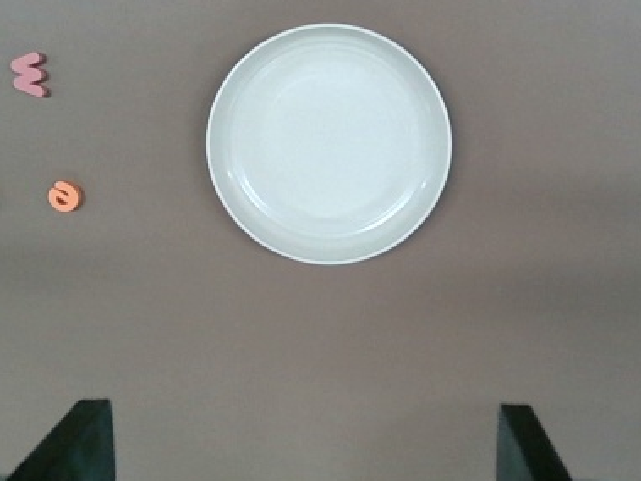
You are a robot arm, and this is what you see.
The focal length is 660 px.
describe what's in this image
An empty whitish plate sits on a plain grey-brown surface with a pink letter-shaped piece and an orange letter-shaped piece to its left, and two dark gripper fingers show at the bottom corners.

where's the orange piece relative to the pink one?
The orange piece is below the pink one in the image, and slightly to its right.

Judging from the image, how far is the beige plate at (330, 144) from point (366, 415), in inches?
10.3

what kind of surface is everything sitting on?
A plain, smooth grey-brown surface.

